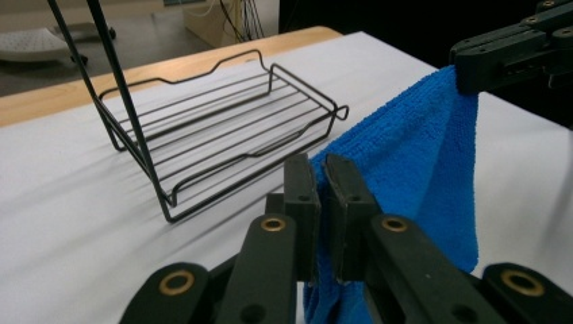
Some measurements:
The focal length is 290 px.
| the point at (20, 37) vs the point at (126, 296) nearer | The point at (126, 296). |
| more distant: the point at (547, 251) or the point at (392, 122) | The point at (547, 251). |
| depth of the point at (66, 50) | 1398 mm. |
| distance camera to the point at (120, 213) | 241 mm. |
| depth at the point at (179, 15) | 2088 mm. |
